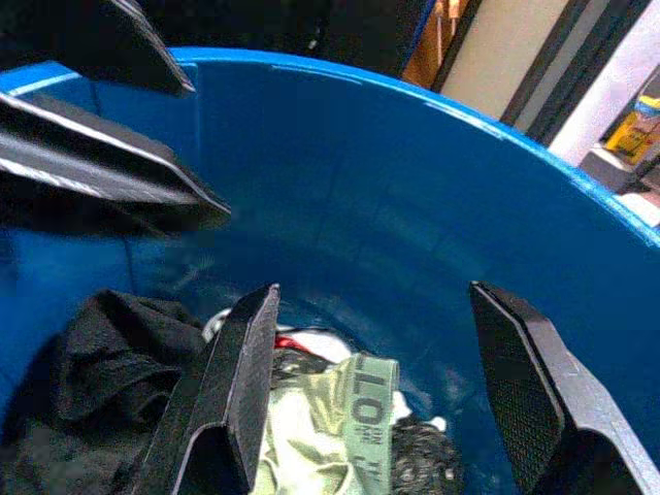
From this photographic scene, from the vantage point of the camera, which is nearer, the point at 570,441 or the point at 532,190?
the point at 570,441

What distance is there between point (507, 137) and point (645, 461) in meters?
0.22

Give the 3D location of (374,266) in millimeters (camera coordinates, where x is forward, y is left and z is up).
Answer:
(329, -36, -18)

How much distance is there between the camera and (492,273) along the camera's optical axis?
0.28 m

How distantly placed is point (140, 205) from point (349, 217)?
0.748 ft

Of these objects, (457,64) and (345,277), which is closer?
(345,277)

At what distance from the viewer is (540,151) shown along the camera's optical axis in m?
0.25

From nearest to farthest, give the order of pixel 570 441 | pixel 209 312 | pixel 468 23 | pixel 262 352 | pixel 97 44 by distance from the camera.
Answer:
1. pixel 570 441
2. pixel 262 352
3. pixel 97 44
4. pixel 209 312
5. pixel 468 23

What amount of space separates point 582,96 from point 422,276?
878 mm

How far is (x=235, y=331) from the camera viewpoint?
0.09 m

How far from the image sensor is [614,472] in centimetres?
6.4

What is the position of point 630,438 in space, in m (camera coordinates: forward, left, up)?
(0.064, -0.047, -0.030)

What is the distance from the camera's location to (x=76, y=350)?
0.632 ft

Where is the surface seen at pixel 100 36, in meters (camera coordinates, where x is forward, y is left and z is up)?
(0.126, 0.069, 0.063)

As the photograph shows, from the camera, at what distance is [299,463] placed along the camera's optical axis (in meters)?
0.23

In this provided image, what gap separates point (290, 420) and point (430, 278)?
0.14 m

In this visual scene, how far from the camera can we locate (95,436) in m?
0.20

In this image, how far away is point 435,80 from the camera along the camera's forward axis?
1.22 metres

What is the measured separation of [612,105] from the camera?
1.01 meters

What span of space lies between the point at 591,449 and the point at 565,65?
3.423 ft

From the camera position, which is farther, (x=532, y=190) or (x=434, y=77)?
(x=434, y=77)

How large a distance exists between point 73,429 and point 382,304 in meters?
0.22

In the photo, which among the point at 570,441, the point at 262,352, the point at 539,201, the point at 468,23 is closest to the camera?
the point at 570,441
